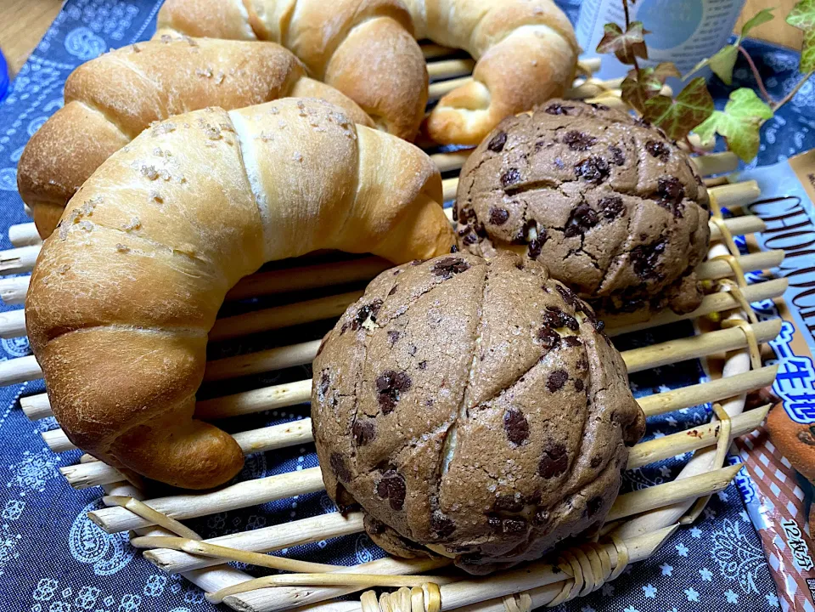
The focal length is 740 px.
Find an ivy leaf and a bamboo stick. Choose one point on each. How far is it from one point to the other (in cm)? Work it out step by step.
Ivy leaf: at (738, 123), depth ≈ 32.0 cm
Bamboo stick: at (302, 427), depth ≈ 27.0 cm
Difference across the image ≈ 21.8 cm
Depth difference = 32.0 - 27.0 = 5.0 cm
Total distance = √(difference across the image² + depth difference²) = √(21.8² + 5.0²) = 22.4 cm
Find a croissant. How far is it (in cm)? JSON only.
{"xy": [192, 258], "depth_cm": 24.4}
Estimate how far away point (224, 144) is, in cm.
24.8
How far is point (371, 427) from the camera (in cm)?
22.7
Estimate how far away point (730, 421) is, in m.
0.28
